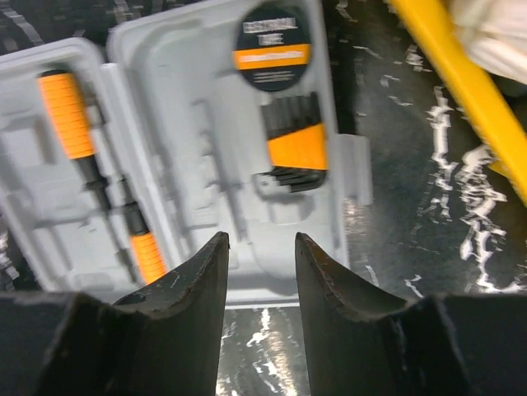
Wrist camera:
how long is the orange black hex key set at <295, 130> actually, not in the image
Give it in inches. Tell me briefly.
2.3 in end to end.
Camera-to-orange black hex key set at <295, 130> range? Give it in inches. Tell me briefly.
Its depth is about 7.7 in.
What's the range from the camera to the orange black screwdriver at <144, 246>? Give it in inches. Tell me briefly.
9.3 in, roughly.
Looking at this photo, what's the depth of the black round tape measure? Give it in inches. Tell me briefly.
Its depth is about 7.0 in.
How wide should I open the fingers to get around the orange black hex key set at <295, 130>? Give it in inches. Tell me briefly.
It measures about 1.4 in.
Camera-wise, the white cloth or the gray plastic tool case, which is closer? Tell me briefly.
The white cloth, by the look of it.
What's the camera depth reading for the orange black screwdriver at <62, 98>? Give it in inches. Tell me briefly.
About 8.0 in from the camera.
